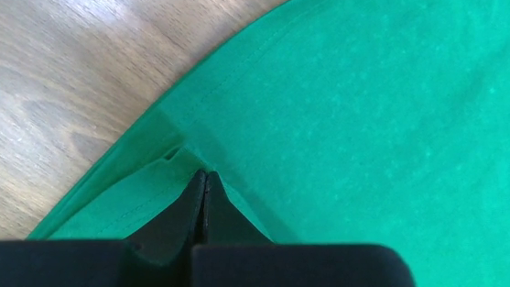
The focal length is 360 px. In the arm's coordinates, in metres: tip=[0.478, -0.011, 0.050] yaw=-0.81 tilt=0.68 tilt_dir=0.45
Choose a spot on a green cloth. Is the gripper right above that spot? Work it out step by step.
Green cloth: at (350, 119)
Where the gripper would land: (194, 160)
Error right in the image ≈ 0.084 m
Error up in the image ≈ 0.016 m
Image right, in the arm's axes = (cos(yaw), sin(yaw)) = (cos(-0.81), sin(-0.81)) = (0.689, -0.724)
Image up, in the arm's axes = (-sin(yaw), cos(yaw)) = (0.724, 0.689)
Move = error right · image right + error up · image up = 0.084 · (0.689, -0.724) + 0.016 · (0.724, 0.689) = (0.069, -0.050) m
Target = tip + move = (0.478, -0.011) + (0.069, -0.050) = (0.547, -0.061) m
Length of the move = √(0.069² + (-0.050)²) = 0.085 m
Lined up (within 0.02 m)? 0.085 ≥ 0.02, so no
